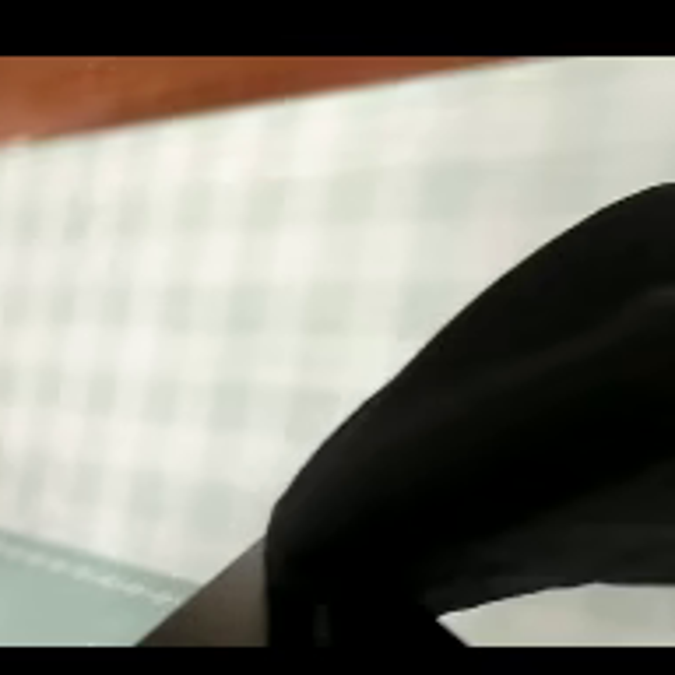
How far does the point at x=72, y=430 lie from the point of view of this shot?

~719 millimetres

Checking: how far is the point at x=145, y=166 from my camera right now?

~717 millimetres

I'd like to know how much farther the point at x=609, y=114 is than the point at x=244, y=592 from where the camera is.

~347 millimetres

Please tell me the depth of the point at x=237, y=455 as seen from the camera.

~611 millimetres

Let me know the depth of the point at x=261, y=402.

~604 millimetres

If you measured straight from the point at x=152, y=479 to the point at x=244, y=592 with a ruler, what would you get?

~530 millimetres

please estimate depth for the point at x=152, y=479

~657 millimetres

